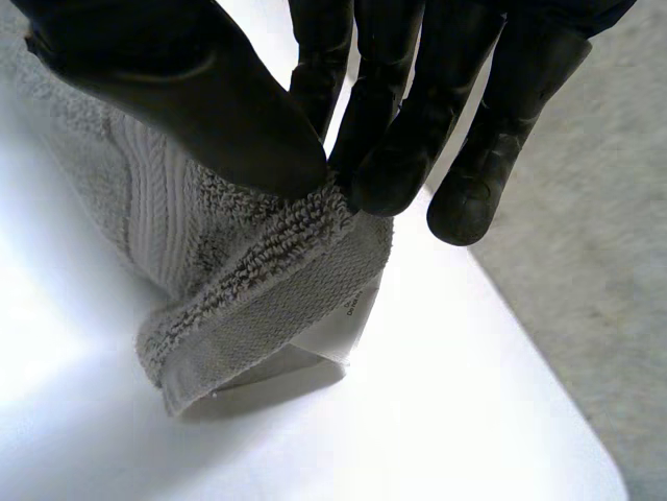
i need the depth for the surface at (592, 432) Approximately 63.1 centimeters.
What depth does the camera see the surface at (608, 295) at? Approximately 59.7 centimeters.
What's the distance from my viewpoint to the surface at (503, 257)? Approximately 68.3 centimeters.
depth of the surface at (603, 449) Approximately 62.6 centimeters.
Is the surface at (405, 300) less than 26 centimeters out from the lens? No.
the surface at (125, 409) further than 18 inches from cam No.
